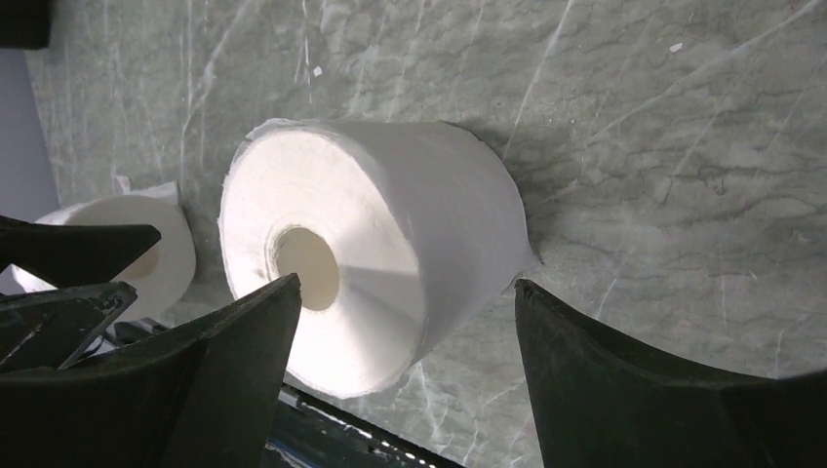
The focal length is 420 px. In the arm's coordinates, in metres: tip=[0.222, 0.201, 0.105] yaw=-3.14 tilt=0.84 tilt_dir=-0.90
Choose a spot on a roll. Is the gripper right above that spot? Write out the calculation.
Roll: pixel (371, 245)
Going straight down, the gripper lands at: (404, 285)
Error right in the picture ≈ -0.009 m
Error up in the picture ≈ 0.014 m
Picture right, in the arm's axes = (cos(yaw), sin(yaw)) = (cos(-3.14), sin(-3.14)) = (-1.000, -0.002)
Picture up, in the arm's axes = (-sin(yaw), cos(yaw)) = (0.002, -1.000)
Move = error right × picture right + error up × picture up = -0.009 × (-1.000, -0.002) + 0.014 × (0.002, -1.000) = (0.009, -0.014) m
Target = tip + move = (0.222, 0.201) + (0.009, -0.014) = (0.231, 0.187) m
Length of the move = √(0.009² + (-0.014)²) = 0.017 m
Lined up (within 0.02 m)? 0.017 < 0.02, so yes
